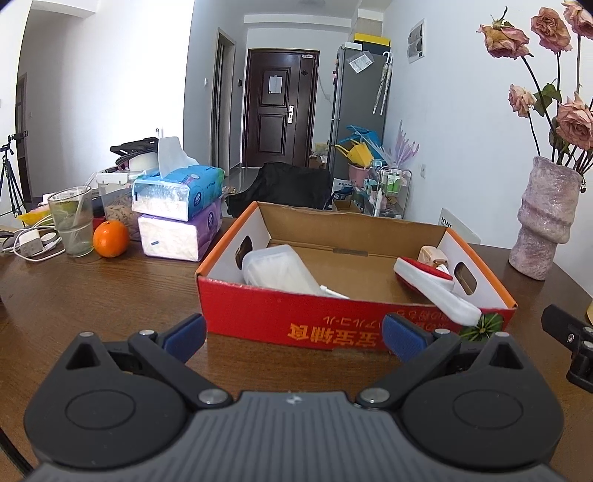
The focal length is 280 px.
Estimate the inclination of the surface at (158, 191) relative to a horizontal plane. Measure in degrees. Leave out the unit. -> 85
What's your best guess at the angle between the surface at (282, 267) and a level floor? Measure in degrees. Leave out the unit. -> 25
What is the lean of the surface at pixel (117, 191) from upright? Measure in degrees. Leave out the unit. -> 12
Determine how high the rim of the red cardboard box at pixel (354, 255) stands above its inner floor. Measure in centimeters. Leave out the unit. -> 6.8
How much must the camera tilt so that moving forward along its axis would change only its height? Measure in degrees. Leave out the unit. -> 64
